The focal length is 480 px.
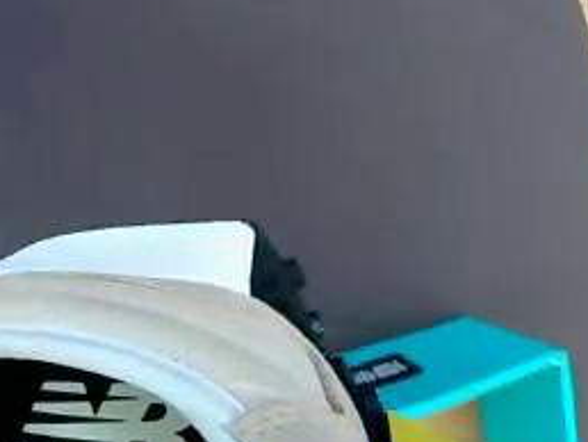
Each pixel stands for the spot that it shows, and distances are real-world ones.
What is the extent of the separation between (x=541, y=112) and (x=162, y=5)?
363 mm

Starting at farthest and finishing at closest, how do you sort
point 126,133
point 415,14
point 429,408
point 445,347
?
point 415,14 > point 126,133 > point 445,347 > point 429,408

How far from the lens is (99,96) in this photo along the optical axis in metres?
0.365

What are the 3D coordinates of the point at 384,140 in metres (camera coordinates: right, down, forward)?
(0.074, -0.068, 0.394)

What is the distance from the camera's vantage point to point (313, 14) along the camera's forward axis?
0.389 meters

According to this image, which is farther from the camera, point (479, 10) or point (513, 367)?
point (479, 10)

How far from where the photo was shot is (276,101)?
15.09 inches

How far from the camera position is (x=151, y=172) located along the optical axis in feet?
1.211

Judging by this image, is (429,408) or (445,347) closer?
(429,408)

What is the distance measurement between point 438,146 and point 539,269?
0.153 m

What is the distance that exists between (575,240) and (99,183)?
438mm

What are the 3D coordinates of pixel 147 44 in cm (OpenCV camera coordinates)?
(-12.5, -14.6, 37.1)

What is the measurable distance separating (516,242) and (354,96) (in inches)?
7.78

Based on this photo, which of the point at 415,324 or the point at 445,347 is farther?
the point at 415,324

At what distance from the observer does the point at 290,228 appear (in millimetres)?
382

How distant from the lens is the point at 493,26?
0.412m

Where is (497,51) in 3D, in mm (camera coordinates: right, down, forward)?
(191, -165, 411)

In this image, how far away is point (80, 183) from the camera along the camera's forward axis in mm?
362

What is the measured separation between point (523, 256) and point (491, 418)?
0.152 m

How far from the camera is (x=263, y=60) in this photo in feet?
1.256

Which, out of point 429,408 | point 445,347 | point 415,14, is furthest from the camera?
point 415,14

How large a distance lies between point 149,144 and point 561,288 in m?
0.397

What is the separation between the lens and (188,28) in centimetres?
37.5
